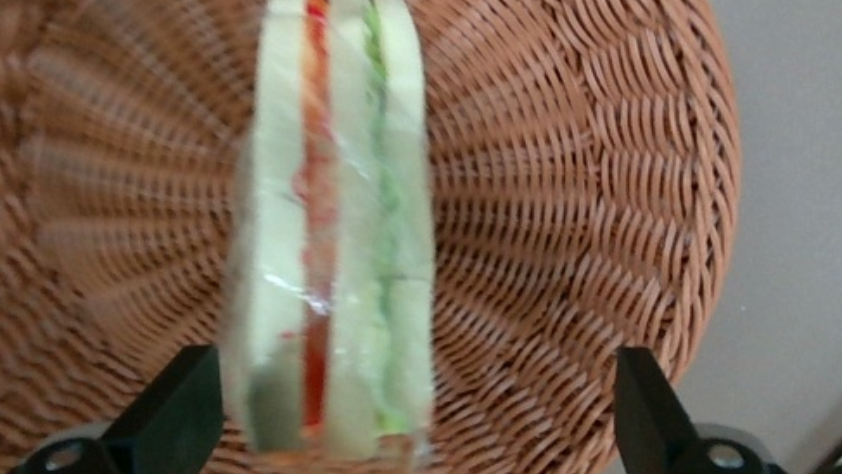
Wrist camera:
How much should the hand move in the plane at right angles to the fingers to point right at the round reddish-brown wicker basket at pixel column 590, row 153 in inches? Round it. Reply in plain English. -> Pointing the fingers straight at the round reddish-brown wicker basket at pixel column 590, row 153 calls for a shift of 2 in right and 1 in up.
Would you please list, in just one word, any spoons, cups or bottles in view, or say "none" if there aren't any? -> None
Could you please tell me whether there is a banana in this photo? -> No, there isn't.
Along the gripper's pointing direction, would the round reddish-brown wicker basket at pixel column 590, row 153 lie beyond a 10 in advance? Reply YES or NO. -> NO
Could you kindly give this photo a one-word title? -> Sandwich
